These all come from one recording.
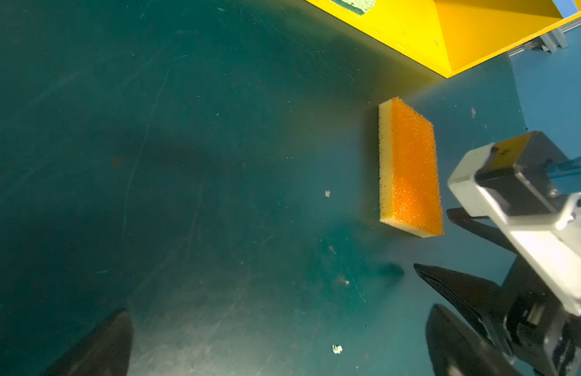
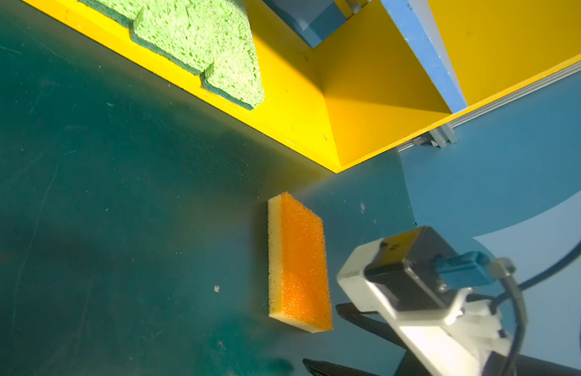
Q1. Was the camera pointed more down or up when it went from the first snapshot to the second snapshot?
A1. up

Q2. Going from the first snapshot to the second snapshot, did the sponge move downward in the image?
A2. yes

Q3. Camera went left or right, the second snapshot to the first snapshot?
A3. left

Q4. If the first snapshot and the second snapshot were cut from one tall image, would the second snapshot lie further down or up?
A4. up

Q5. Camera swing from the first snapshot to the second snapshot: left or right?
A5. right

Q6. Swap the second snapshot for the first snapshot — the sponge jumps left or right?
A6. right

